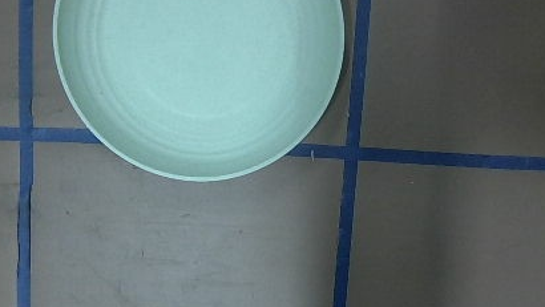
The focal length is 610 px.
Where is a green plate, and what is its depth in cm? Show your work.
Pixel: (200, 31)
Endpoints: (53, 33), (344, 33)
Apparent size = 344 − 53 = 291 px
Real size ≈ 20.1 cm
Distance = focal length × real size ÷ apparent size = 610 × 20.1 ÷ 291 = 42.1 cm
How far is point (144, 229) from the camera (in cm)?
46.7
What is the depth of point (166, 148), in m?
0.450
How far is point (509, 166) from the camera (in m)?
0.459
